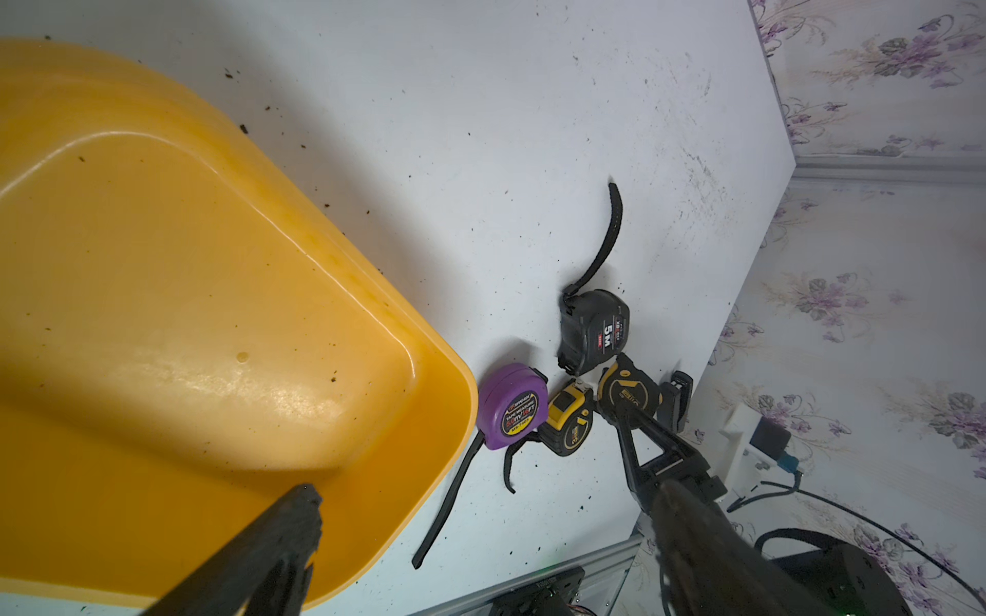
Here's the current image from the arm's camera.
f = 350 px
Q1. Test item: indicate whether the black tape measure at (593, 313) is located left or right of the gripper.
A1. Pretty sure it's right.

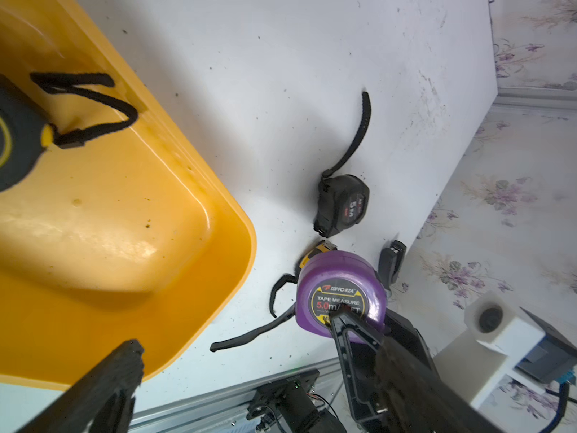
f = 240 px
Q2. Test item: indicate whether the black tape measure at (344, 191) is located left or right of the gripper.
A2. Pretty sure it's right.

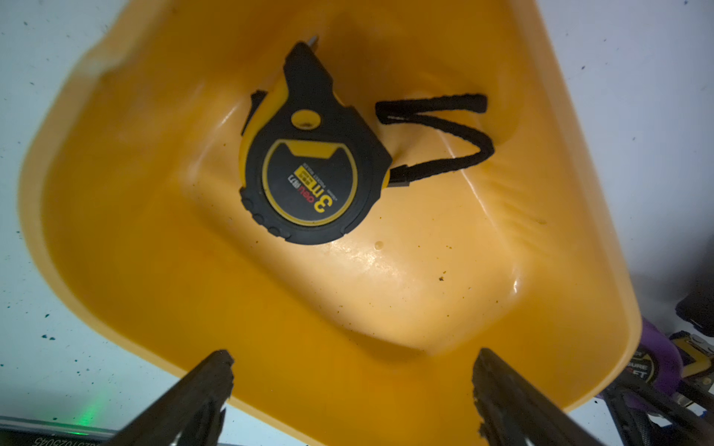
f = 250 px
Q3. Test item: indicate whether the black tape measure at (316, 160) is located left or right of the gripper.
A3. Pretty sure it's left.

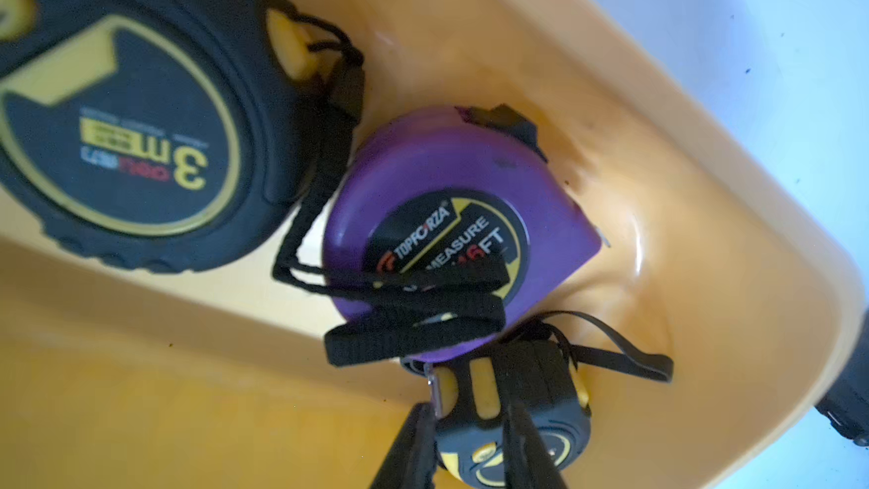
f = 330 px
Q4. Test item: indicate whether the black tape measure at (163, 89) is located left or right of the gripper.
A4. Pretty sure it's left.

